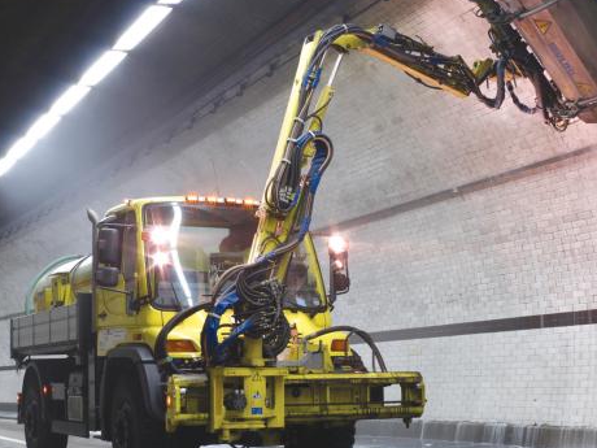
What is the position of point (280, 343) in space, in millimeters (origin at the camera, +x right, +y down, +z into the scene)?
(-163, 1106, 9684)

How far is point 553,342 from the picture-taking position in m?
13.4

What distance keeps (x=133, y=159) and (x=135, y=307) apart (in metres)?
11.1

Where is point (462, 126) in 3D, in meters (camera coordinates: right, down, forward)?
(2.15, -1.28, 13.70)

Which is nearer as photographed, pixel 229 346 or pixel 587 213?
pixel 229 346

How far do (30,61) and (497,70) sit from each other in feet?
23.7

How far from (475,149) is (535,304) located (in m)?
2.18

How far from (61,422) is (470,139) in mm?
6313

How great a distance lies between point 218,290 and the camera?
9.71 metres

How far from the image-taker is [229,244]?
10983mm

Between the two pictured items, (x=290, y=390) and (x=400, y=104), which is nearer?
(x=290, y=390)

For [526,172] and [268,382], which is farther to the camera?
[526,172]

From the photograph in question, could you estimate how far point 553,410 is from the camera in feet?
43.3

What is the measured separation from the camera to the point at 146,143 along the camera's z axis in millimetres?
20240

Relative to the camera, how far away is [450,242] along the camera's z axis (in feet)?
49.7

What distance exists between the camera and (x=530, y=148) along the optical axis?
13.1m

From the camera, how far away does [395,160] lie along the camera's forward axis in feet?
50.4

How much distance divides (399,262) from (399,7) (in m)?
4.81

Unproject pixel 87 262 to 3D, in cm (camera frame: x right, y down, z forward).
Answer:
(-251, 46, 1240)

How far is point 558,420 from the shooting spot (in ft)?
43.0

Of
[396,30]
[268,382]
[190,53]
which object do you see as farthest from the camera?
[190,53]

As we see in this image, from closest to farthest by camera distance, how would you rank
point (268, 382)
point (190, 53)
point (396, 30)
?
point (268, 382)
point (396, 30)
point (190, 53)

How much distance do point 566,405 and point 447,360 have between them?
276 cm
